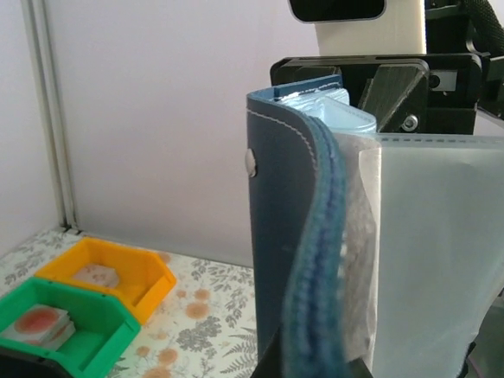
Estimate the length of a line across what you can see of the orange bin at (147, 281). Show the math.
True size ≈ 18.6 cm
Opposite edges: (66, 251), (165, 296)
Size in the image = √((165 − 66)² + (296 − 251)²) = 109 px
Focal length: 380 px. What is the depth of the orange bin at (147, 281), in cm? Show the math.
Distance from the camera = focal length × true size ÷ size in the image = 380 × 18.6 ÷ 109 = 64.8 cm
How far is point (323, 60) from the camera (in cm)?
17.3
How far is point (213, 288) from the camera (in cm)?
72.7
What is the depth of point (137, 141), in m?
0.771
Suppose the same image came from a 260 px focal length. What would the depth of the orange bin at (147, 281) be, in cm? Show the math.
Distance from the camera = focal length × true size ÷ size in the image = 260 × 18.6 ÷ 109 = 44.4 cm
